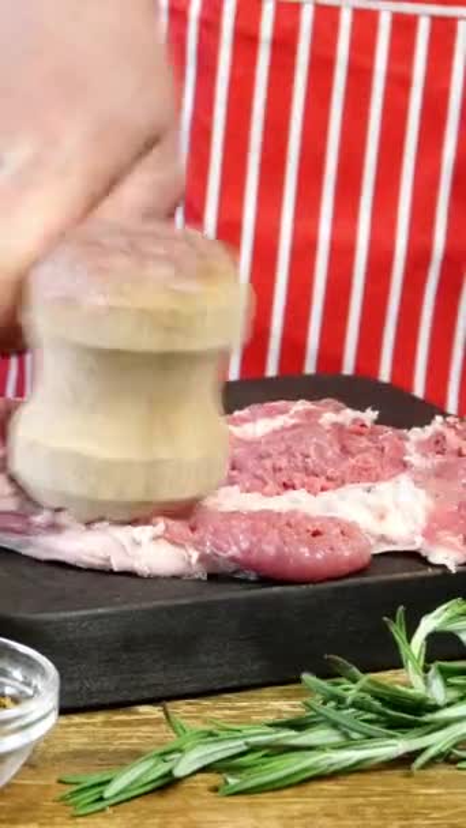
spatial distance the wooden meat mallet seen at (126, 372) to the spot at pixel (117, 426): 19 mm.
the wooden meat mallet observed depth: 747 mm.
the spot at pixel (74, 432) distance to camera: 758 mm.
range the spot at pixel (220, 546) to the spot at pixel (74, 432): 53 mm.
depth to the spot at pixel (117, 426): 757 mm.
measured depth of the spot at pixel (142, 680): 734 mm.
